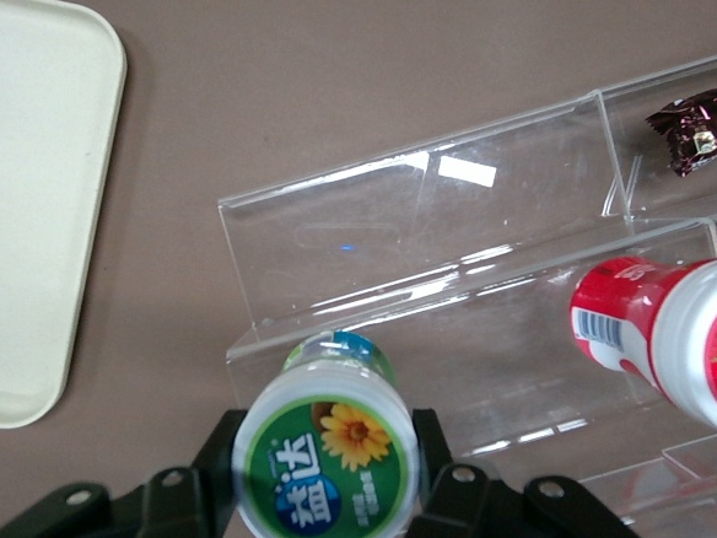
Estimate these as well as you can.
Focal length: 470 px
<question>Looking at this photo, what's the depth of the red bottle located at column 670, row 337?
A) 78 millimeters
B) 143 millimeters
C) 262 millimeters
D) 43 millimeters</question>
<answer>B)</answer>
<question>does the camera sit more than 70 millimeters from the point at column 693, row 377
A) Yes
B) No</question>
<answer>A)</answer>
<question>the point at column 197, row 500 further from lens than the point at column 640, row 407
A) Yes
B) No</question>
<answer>B)</answer>
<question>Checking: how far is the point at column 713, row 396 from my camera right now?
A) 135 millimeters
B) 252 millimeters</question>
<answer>A)</answer>
